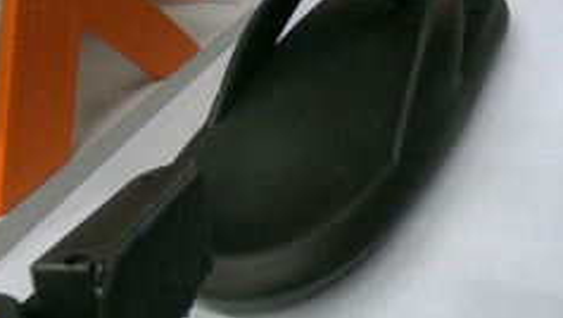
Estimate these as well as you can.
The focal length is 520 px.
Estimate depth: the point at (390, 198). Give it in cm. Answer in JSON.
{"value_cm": 17.1}

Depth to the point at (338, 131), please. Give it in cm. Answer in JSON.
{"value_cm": 20.7}

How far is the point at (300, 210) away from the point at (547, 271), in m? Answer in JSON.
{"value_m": 0.085}

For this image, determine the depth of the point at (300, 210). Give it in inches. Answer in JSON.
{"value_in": 6.8}

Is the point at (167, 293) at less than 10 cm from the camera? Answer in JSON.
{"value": true}

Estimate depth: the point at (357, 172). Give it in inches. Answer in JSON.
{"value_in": 7.1}

